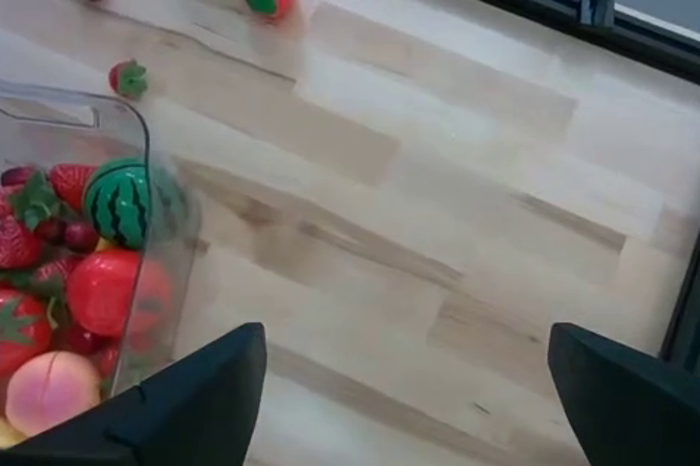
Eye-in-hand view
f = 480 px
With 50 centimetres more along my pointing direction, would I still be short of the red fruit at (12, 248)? no
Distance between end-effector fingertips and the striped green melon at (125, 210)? 25.7 centimetres
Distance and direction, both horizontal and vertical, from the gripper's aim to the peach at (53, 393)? 20.6 centimetres to the left, then 12.0 centimetres down
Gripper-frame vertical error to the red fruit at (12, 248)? 4.8 centimetres down
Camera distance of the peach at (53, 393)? 28.6 centimetres
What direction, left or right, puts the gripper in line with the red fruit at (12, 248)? left
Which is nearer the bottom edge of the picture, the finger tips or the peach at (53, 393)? the peach at (53, 393)
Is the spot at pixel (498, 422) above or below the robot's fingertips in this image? below
